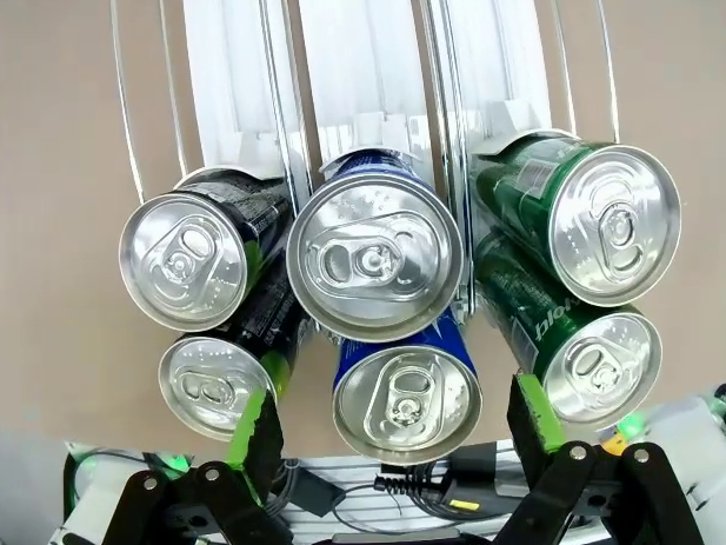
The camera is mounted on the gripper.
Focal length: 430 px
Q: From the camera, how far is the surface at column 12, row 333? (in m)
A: 0.310 metres
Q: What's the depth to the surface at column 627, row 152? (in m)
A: 0.111 metres
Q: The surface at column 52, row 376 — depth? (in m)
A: 0.322 metres
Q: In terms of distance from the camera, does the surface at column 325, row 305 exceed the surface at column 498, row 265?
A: no
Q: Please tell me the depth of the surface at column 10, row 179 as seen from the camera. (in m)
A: 0.259 metres
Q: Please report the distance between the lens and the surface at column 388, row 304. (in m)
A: 0.127 metres
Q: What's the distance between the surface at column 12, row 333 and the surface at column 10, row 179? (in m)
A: 0.153 metres
